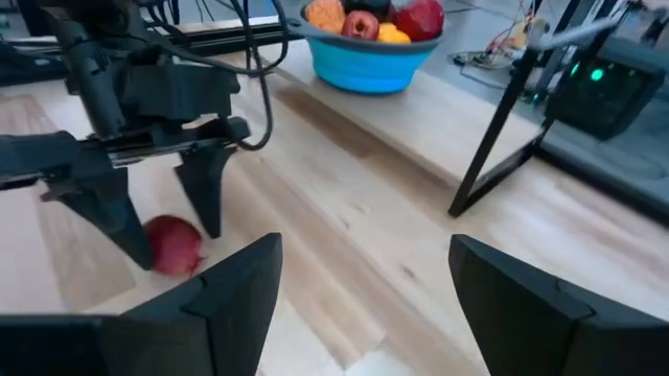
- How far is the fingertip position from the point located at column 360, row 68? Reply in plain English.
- 34.2 centimeters away.
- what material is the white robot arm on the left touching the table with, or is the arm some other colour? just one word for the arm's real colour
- black
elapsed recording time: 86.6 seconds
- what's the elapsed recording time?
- 86.6 seconds
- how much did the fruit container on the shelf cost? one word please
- unknown
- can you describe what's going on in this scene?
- a black robot arm on the left has its gripper fingers around a round red object on a light wooden surface. behind it, a container of colourful fruit sits on a raised wooden shelf with a black frame. another pair of dark gripper fingers shows at the bottom edge, and there are some cables and a small green light in the background.
